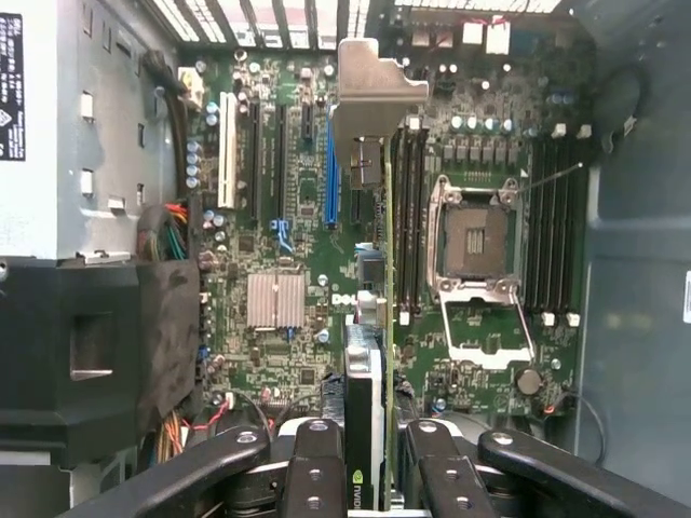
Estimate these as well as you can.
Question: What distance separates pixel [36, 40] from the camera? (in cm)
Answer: Approx. 18.7 cm

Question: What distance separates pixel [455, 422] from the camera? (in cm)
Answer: Approx. 35.4 cm

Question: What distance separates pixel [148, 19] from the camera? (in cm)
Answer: Approx. 27.5 cm

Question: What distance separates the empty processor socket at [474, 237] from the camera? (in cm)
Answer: Approx. 34.1 cm

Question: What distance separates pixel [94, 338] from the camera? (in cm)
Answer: Approx. 20.8 cm

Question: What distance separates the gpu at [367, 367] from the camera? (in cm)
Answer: Approx. 13.1 cm

